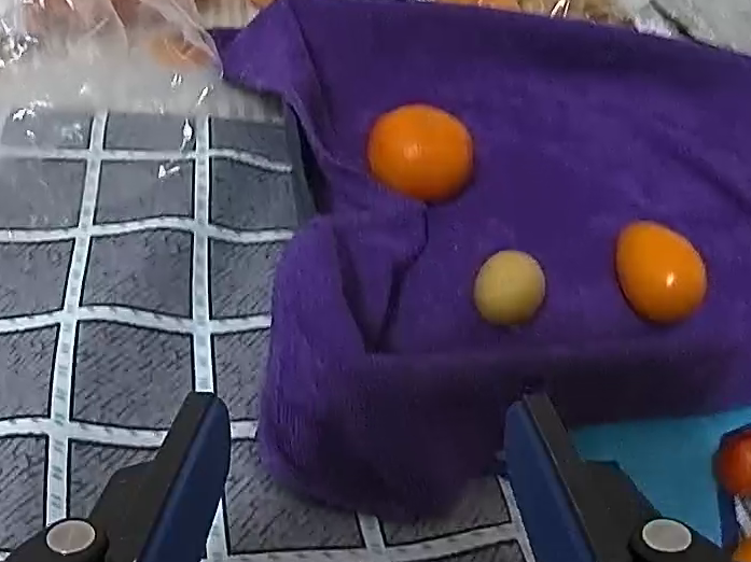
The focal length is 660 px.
Someone wants to drag the small orange seen at <417, 146> to the purple towel seen at <596, 131>. Do they drag it right or left in the picture? Answer: right
From what you can see, is the small orange seen at <417, 146> too wide to fit between fingers opened to 6 cm? Answer: no
